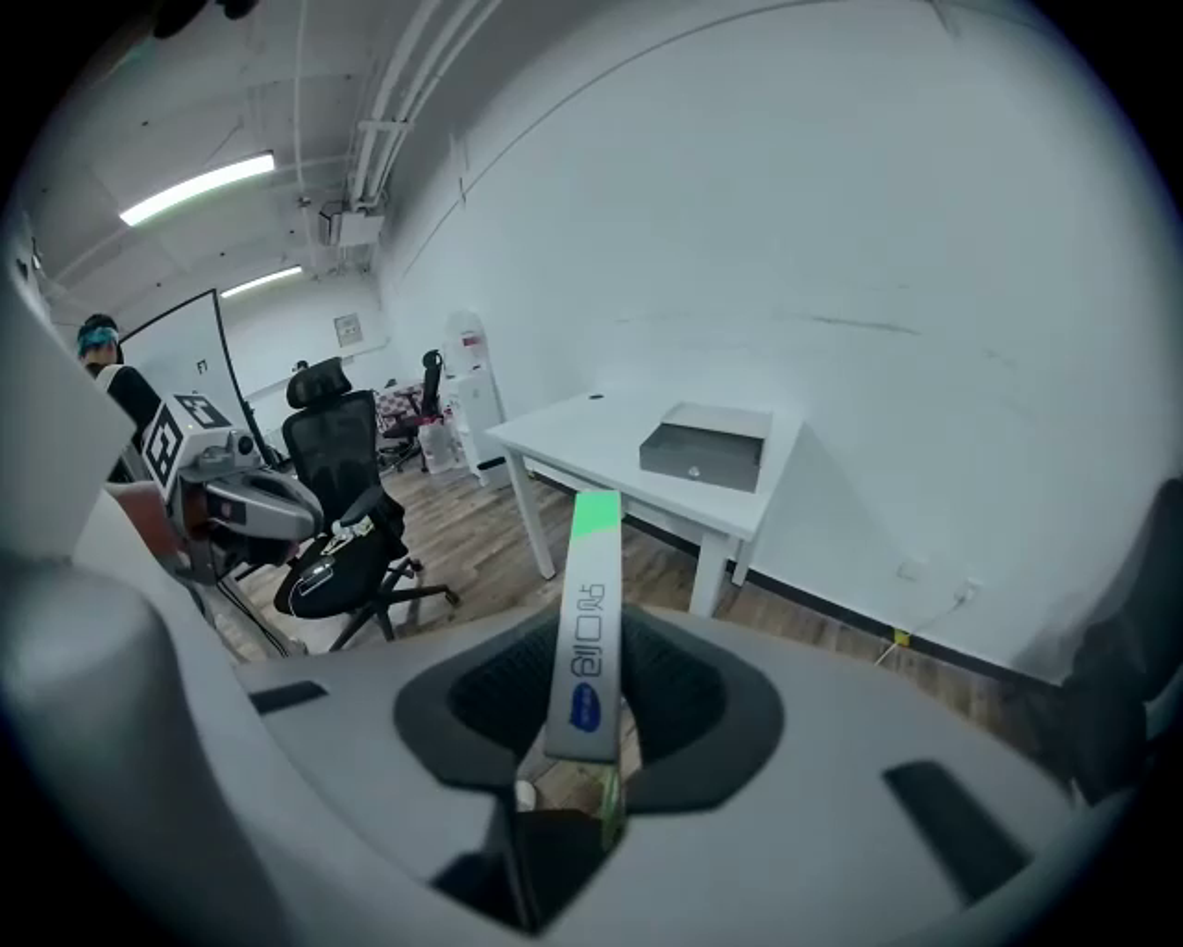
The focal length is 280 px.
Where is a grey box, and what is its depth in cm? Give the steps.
Position in the image: (708, 444)
Edges: (654, 432), (763, 454)
Apparent span = √((763 - 654)² + (454 - 432)²) = 111 px
Real span ≈ 24.7 cm
Depth = focal length · real span / apparent span = 280 · 24.7 / 111 = 62.3 cm
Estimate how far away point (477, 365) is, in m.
1.841
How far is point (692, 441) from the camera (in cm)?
62.3
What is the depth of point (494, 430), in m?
0.947
